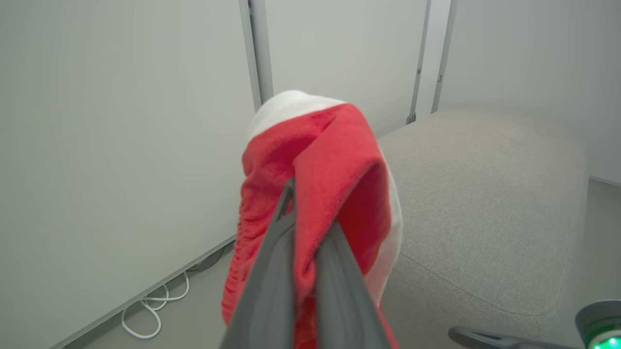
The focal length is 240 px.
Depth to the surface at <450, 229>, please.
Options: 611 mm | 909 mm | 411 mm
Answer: 411 mm
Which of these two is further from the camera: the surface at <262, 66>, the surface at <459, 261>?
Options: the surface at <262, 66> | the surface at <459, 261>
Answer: the surface at <262, 66>
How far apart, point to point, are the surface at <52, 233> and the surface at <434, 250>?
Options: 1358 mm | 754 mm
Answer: 754 mm
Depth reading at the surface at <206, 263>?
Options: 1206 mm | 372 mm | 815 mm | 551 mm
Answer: 815 mm
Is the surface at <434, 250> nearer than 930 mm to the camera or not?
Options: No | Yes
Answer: Yes
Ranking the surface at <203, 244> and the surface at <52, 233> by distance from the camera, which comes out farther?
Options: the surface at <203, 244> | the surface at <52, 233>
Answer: the surface at <203, 244>
